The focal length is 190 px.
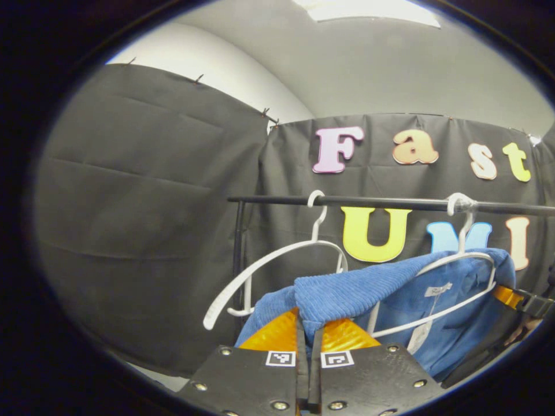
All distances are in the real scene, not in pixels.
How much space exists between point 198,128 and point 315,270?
3.388ft

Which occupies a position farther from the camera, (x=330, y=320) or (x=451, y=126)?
(x=451, y=126)

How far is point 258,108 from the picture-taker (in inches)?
48.64

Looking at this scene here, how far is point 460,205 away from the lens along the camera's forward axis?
152 mm

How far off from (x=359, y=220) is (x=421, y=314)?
0.655 metres

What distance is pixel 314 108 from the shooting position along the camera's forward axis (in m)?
2.301

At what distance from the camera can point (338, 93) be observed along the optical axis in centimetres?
186.8

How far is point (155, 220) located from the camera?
0.696 metres

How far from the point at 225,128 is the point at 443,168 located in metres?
1.214

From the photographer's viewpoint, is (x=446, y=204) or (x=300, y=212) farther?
(x=300, y=212)

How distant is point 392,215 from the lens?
665 mm

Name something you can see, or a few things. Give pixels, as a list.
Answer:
- blue corduroy jacket (400, 294)
- white hanger (461, 271)

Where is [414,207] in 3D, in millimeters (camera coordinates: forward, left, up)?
(207, -191, 2)

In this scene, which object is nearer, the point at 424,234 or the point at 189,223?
the point at 424,234

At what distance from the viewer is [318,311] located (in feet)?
0.337

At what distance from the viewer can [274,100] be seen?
1.689m

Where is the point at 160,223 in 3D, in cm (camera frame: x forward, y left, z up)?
(71.0, 53.4, -7.6)

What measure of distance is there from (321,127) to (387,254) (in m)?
0.877
